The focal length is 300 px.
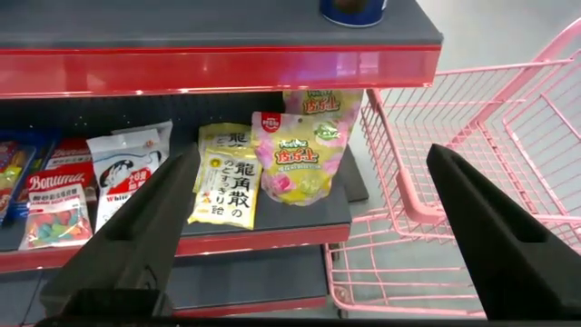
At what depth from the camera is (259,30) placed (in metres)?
0.263

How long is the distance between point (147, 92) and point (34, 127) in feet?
2.054

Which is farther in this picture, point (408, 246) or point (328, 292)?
point (408, 246)

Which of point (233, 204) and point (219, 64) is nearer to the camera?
point (219, 64)

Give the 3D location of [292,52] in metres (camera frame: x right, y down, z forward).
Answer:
(0.002, -0.103, 0.264)

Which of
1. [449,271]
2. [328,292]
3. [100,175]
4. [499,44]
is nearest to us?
[100,175]

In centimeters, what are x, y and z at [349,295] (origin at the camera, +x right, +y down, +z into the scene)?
(22.2, 48.3, 108.2)

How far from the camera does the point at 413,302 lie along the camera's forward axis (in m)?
1.075

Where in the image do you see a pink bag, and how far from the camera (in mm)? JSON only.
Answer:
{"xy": [304, 155], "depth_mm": 544}

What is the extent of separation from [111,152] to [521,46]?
9.053 ft

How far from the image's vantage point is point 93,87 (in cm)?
24.9

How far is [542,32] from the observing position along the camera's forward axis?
223.4cm

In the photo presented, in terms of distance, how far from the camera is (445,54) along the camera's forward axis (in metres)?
2.051

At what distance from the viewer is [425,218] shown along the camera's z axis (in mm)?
415

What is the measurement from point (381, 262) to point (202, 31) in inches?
46.39

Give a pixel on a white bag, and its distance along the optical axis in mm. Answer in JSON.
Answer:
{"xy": [123, 173], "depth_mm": 592}

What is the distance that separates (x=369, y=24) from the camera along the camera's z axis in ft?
0.934

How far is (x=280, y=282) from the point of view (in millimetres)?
890

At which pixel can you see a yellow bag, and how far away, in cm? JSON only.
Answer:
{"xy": [227, 185], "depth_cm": 62.0}

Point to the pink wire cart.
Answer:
[414,196]

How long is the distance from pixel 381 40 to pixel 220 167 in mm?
455
